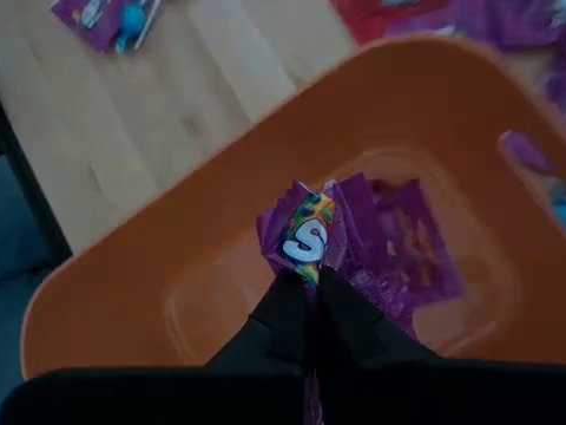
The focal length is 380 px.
- How far back from the lens is point x=12, y=119? I need it in millimeters.
- 353 mm
- Now find how far the orange bin seen at x=178, y=253 is from the purple packet seen at x=309, y=230. I need it in millimeters.
- 191 mm
- How far does the orange bin seen at x=178, y=253 lie from the point of view of this shot? I need it in millimeters.
- 271 mm
